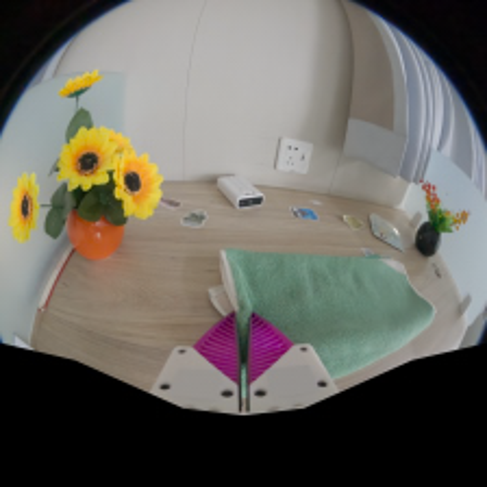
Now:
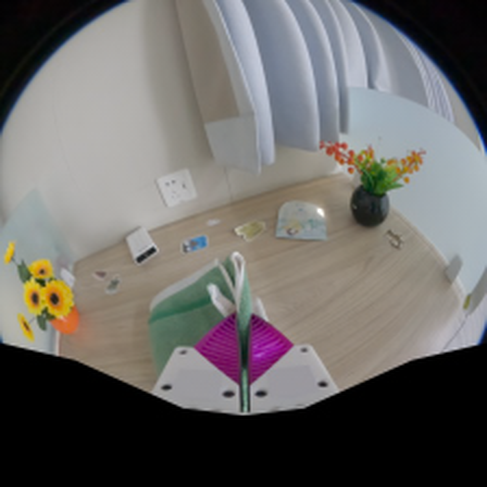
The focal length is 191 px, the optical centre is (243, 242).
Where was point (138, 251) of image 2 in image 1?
[243, 194]
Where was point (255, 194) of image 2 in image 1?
[345, 196]
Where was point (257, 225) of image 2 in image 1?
[356, 220]
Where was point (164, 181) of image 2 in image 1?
[288, 143]
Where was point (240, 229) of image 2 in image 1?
[345, 217]
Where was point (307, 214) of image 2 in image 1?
[389, 228]
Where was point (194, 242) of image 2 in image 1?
[303, 211]
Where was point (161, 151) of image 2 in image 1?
[300, 116]
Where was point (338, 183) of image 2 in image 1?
[401, 216]
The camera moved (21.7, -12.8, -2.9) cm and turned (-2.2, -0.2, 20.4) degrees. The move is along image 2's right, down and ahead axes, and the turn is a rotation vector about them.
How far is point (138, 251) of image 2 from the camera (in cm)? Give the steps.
In image 1: (243, 194)
Lens distortion: too large to triangulate
Depth ≈ 41.0 cm
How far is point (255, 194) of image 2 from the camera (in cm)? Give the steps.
In image 1: (345, 196)
Lens distortion: too large to triangulate
Depth ≈ 55.2 cm
